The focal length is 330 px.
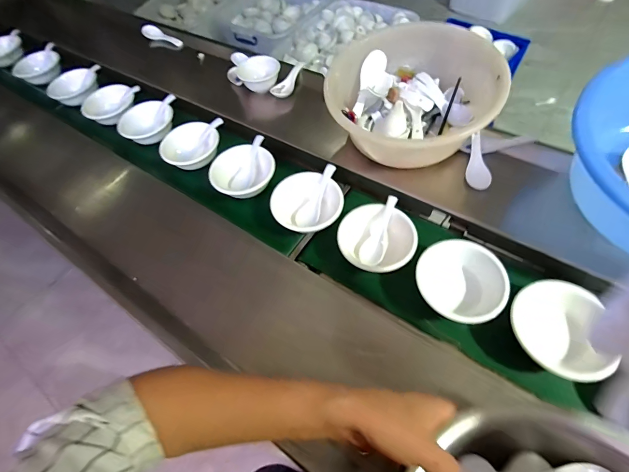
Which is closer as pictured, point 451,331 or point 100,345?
point 451,331

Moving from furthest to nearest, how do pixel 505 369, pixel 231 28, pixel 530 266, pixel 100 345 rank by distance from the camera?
pixel 231 28 → pixel 100 345 → pixel 530 266 → pixel 505 369

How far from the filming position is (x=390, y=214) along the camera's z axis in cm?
50.6

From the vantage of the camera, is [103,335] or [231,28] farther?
[231,28]

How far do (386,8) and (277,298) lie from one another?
193.7 cm

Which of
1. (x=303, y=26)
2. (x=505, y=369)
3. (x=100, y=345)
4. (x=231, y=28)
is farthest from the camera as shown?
(x=231, y=28)

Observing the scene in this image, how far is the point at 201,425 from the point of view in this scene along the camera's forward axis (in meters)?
0.283

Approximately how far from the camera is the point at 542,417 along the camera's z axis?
1.012 feet

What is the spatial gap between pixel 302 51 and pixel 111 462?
5.884 feet

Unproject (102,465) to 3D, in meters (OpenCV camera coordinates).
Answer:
(-0.145, 0.156, 0.227)

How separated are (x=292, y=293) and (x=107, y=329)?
4.479 ft

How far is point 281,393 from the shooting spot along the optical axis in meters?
0.283

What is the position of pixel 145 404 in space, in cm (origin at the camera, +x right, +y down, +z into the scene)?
(-14.3, 14.3, 28.2)

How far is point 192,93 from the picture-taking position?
1.294m

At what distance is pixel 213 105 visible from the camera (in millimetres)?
1352

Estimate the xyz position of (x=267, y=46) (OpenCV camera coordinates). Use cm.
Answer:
(-25.4, -103.1, 181.4)

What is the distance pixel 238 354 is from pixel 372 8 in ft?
6.516

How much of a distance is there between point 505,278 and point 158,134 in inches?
27.36

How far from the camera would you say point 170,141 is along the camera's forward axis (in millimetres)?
660

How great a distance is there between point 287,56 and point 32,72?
43.40 inches

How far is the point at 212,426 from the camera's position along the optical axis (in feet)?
0.930

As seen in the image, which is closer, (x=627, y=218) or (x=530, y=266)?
(x=627, y=218)

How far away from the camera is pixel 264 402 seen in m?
0.285
